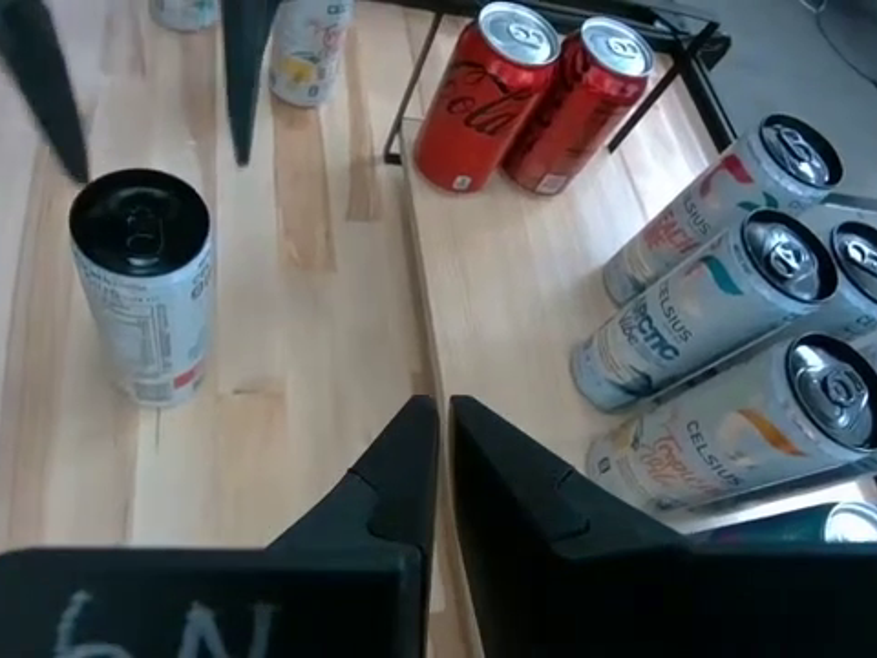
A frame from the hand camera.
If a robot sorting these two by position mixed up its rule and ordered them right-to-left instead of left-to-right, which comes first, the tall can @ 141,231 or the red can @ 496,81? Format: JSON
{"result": "the red can"}
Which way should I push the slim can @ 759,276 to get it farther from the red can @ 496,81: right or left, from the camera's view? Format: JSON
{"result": "right"}
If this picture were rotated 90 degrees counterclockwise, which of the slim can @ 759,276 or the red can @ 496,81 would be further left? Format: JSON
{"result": "the red can"}
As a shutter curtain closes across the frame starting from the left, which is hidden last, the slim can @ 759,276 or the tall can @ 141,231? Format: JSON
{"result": "the slim can"}
